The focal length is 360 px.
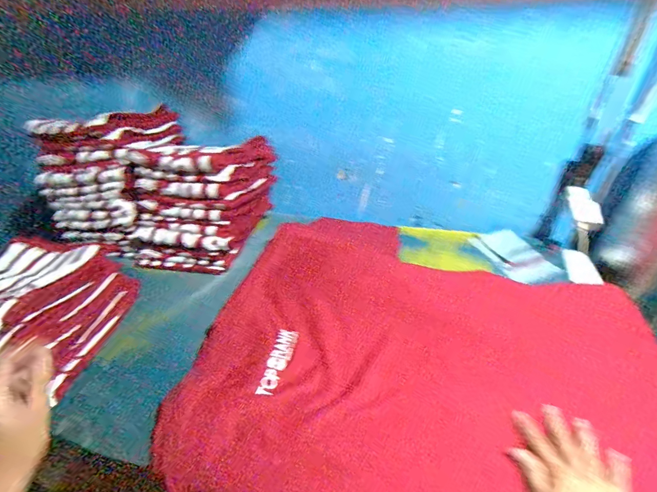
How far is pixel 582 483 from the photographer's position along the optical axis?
0.412 metres

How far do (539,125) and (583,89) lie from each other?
9.4cm

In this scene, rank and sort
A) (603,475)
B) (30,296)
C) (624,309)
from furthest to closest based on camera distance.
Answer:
(624,309)
(30,296)
(603,475)

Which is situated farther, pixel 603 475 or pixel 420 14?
pixel 420 14

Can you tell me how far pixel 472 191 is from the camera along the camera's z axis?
90.8 cm

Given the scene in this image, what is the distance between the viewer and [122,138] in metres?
0.764

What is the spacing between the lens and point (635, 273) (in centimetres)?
72.8

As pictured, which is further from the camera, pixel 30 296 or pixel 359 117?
pixel 359 117

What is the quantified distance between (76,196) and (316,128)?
0.544 meters

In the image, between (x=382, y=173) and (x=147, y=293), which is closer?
(x=147, y=293)

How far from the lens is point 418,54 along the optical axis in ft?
2.545

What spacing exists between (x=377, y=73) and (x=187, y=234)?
1.794 ft

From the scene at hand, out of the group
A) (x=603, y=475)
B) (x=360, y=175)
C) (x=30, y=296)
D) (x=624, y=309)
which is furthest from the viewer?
(x=360, y=175)

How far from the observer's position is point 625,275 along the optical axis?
738mm

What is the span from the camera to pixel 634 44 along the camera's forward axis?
0.665 meters

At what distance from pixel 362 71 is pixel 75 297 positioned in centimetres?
72.3

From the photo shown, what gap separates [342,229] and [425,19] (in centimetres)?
45.7

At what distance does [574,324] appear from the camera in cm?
69.9

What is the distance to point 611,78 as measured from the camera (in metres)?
0.703

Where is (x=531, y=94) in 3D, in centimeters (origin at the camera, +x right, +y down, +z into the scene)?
(43.3, -32.4, 78.2)

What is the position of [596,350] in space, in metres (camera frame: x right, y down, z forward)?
(0.491, 0.193, 0.666)

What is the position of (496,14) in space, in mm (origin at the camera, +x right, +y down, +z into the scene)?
(334, -462, 731)

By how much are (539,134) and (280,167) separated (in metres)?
0.587
